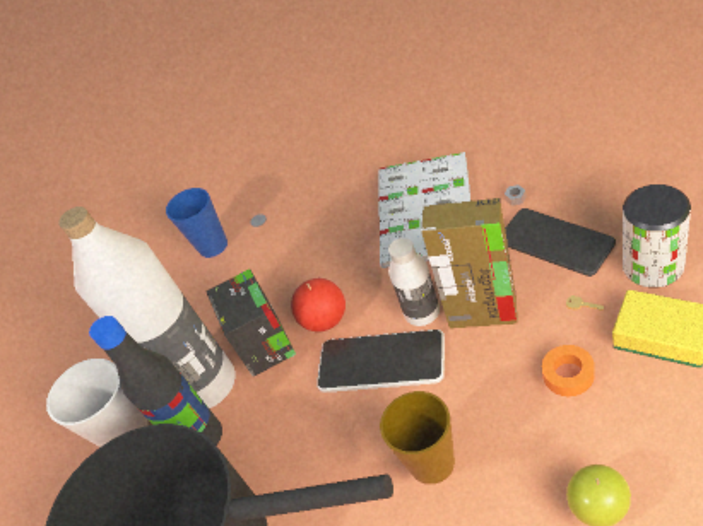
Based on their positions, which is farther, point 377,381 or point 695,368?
point 377,381

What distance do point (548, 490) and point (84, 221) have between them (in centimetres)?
54.7

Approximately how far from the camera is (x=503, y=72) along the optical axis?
127.0 centimetres

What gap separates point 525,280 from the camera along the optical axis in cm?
97.6

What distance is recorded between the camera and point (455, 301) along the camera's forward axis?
3.002 feet

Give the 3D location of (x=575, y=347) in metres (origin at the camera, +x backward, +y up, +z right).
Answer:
(-0.869, -0.098, 0.259)

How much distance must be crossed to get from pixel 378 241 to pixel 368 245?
0.050 ft

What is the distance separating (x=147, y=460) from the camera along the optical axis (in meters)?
0.88

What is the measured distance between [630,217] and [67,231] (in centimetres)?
60.0

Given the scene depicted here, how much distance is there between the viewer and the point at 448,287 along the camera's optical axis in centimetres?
89.7

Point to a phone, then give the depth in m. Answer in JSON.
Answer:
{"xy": [382, 361], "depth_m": 0.944}

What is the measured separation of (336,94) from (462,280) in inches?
22.92

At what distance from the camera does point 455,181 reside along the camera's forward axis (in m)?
1.11

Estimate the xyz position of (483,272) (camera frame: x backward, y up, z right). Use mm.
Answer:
(-869, -11, 151)

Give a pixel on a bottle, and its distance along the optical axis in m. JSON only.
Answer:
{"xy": [146, 303], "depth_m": 0.836}

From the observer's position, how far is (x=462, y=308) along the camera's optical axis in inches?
36.36

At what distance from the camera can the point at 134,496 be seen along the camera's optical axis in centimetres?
90.0
